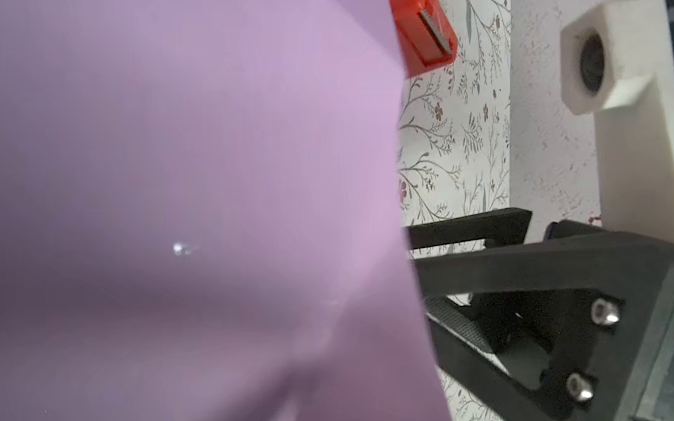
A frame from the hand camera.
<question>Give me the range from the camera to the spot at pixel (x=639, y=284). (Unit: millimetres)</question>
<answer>Roughly 99mm from the viewpoint.</answer>
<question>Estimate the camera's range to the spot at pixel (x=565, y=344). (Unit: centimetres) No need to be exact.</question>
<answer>Estimated at 11cm.</answer>
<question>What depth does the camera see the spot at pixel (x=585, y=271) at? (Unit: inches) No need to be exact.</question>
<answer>Maybe 4in.</answer>
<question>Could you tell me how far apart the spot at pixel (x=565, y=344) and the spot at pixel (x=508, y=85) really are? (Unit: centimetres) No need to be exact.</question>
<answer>I get 47cm.</answer>
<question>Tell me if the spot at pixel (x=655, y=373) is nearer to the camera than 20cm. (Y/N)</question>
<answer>Y.</answer>
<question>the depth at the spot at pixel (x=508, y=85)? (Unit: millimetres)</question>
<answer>About 520mm.</answer>
